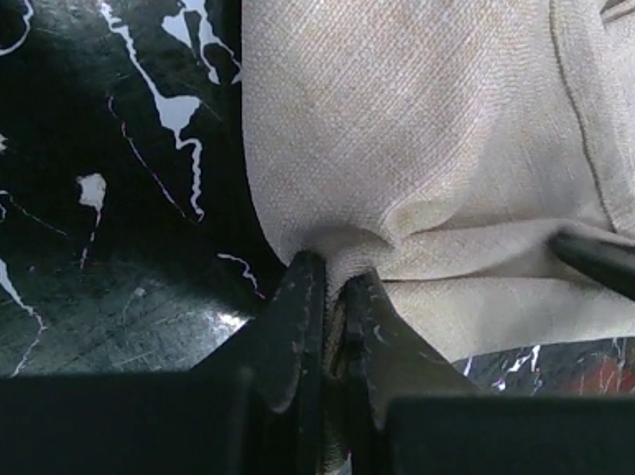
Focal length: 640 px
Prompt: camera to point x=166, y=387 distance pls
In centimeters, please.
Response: Point x=166, y=387 sits about 4.3 cm away.

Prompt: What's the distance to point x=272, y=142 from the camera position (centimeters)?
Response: 13.2 cm, roughly.

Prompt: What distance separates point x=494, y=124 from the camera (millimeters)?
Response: About 165 mm from the camera.

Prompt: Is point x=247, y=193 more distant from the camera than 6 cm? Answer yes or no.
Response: yes

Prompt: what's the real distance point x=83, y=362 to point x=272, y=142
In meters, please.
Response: Approximately 0.059 m.

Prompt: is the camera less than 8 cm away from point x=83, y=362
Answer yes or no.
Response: no

